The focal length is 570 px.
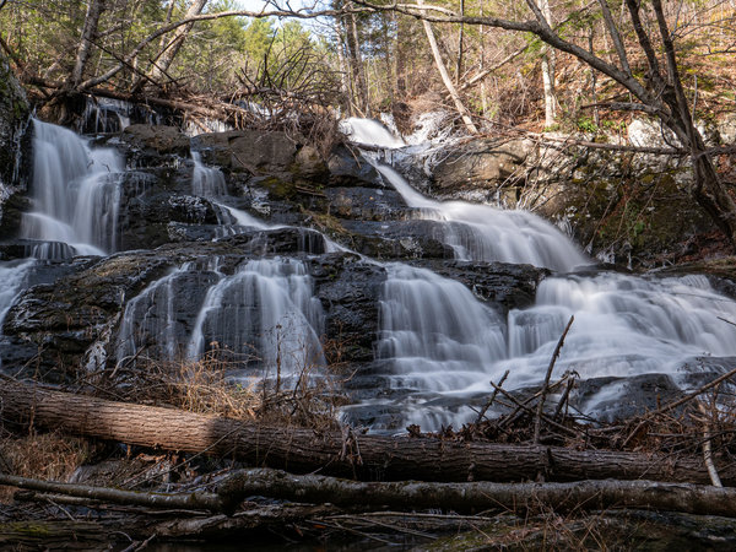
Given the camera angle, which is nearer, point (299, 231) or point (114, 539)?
point (114, 539)

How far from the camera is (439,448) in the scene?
3489mm

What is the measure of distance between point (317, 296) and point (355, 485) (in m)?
5.67

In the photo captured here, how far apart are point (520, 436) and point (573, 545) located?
1.69m

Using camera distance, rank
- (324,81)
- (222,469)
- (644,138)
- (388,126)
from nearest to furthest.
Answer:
(222,469) < (644,138) < (324,81) < (388,126)

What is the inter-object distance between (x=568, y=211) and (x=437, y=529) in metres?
12.7

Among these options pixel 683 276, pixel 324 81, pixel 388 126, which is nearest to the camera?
pixel 683 276

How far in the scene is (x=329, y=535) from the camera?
3.05 m

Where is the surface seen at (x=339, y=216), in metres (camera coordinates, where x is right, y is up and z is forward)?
(-0.71, 1.44, 13.80)

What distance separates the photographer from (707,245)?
1275 cm

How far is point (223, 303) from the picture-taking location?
7964mm

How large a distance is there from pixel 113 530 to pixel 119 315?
194 inches

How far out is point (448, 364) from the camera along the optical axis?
818 cm

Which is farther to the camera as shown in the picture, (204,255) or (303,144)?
(303,144)

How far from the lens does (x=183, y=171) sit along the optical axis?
13126mm

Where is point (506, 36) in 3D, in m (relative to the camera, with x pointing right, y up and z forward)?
(5.26, 9.21, 22.22)

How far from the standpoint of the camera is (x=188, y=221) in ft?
39.0

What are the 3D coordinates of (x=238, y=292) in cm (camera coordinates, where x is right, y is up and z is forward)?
(-189, -24, 819)

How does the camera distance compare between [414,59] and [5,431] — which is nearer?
[5,431]

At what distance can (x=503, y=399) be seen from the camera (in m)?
6.04

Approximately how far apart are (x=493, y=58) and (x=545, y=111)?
4.44 m

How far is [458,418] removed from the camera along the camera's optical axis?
5.57m

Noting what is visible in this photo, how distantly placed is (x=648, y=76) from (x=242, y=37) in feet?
122
